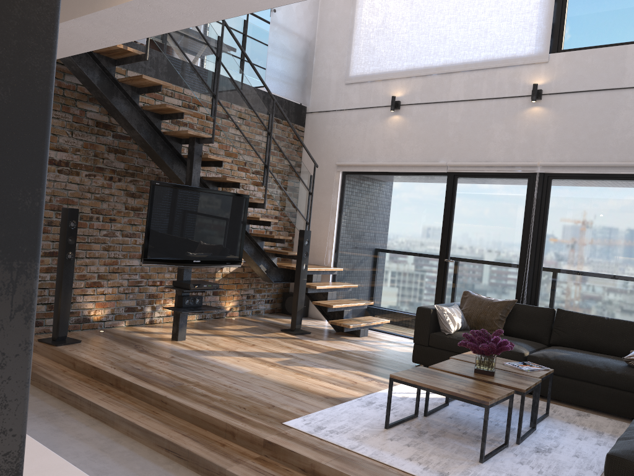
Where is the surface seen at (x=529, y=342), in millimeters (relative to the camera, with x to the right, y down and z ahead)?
(1994, 899, 5148)

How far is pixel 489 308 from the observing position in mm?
5413

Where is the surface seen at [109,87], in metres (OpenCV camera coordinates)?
(-1.87, -1.43, 4.95)

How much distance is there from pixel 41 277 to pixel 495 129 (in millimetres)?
4928

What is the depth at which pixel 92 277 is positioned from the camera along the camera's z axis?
18.0 ft

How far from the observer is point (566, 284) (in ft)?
18.7

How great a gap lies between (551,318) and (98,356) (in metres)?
4.12

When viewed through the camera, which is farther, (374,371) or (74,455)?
(374,371)

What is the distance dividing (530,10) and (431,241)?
108 inches

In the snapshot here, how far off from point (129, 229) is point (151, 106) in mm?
1381

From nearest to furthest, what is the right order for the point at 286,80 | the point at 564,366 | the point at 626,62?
the point at 564,366, the point at 626,62, the point at 286,80

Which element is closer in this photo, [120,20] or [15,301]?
[15,301]

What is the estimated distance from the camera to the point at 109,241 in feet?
18.4

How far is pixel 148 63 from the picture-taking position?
577cm

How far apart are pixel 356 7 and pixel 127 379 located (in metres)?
5.66

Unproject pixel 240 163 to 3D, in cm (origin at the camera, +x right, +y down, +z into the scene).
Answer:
(-96, -104, 692)

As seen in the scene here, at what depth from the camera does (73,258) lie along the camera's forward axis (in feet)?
16.1

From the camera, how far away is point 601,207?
5514 mm

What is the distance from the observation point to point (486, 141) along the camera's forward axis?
6181 mm

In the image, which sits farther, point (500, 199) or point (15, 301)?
point (500, 199)

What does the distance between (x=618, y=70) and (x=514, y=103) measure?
1.02m

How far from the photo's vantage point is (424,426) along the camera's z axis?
360cm

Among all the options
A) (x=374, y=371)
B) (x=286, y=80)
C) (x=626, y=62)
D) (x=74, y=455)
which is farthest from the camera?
(x=286, y=80)
